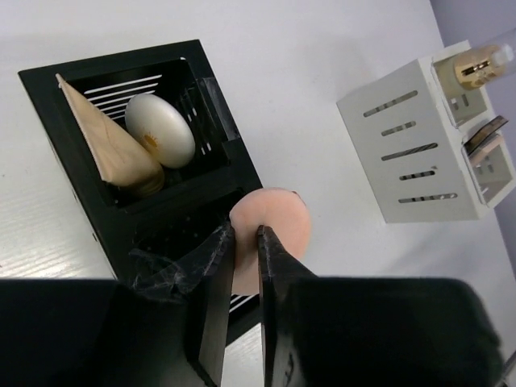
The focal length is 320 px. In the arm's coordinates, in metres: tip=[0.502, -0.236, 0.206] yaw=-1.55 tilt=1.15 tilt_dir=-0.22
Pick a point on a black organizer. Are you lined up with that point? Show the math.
Black organizer: pixel (169, 222)
Where the gripper would land if lowered vertically: (245, 231)
Gap right in the picture ~ -0.023 m
Gap up in the picture ~ 0.008 m
Picture right, in the arm's axes = (cos(yaw), sin(yaw)) = (cos(-1.55), sin(-1.55)) = (0.021, -1.000)
Picture up, in the arm's axes = (-sin(yaw), cos(yaw)) = (1.000, 0.021)
Move = gap right * picture right + gap up * picture up = -0.023 * (0.021, -1.000) + 0.008 * (1.000, 0.021) = (0.008, 0.023) m
New position = tip + move = (0.502, -0.236) + (0.008, 0.023) = (0.510, -0.213) m
Length of the move = sqrt(0.008**2 + 0.023**2) = 0.024 m
Lined up (within 0.02 m)? 0.024 >= 0.02, so no
